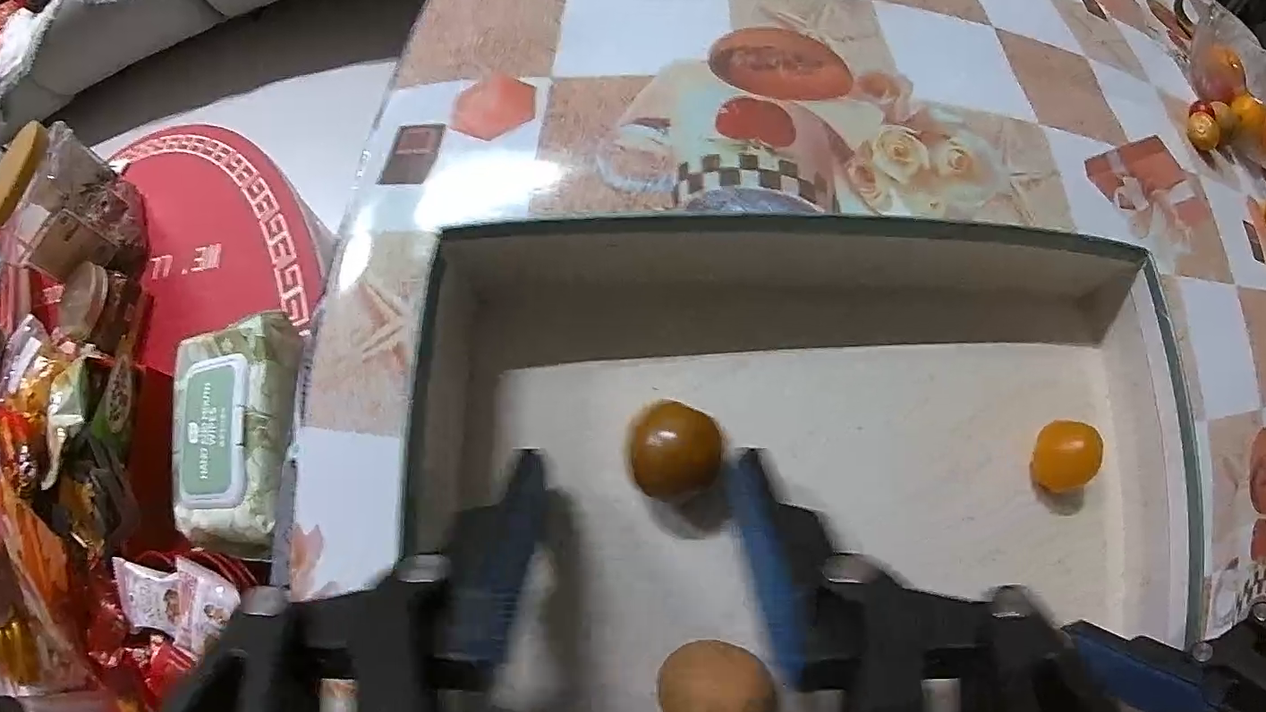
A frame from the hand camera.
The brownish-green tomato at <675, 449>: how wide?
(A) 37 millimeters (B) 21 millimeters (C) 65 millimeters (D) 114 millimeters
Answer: B
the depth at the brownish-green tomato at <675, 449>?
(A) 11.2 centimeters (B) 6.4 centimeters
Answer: A
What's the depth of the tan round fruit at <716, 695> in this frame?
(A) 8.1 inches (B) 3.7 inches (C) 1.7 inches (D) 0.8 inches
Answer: B
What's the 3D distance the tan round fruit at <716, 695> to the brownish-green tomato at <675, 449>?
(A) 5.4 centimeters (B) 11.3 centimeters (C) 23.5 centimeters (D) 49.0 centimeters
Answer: A
